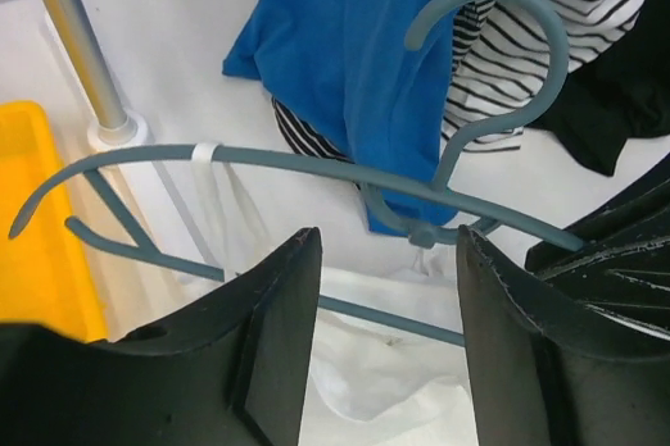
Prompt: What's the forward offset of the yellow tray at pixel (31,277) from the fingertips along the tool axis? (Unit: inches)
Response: 4.9

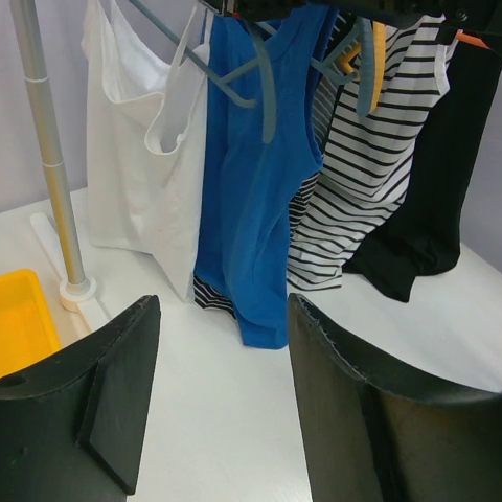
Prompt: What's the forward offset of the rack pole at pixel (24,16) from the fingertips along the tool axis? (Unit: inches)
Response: 11.1

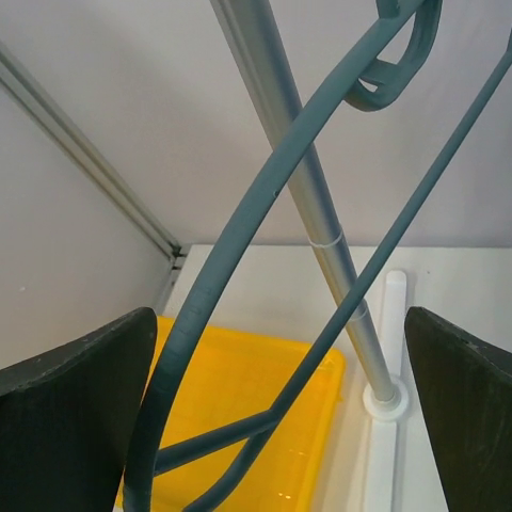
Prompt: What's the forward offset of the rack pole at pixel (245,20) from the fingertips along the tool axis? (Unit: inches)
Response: 3.1

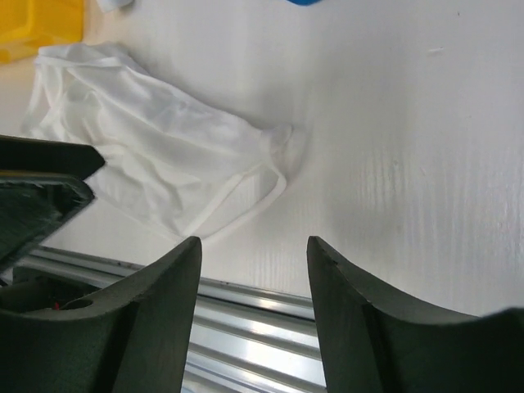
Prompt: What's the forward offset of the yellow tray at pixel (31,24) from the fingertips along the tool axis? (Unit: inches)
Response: 11.1

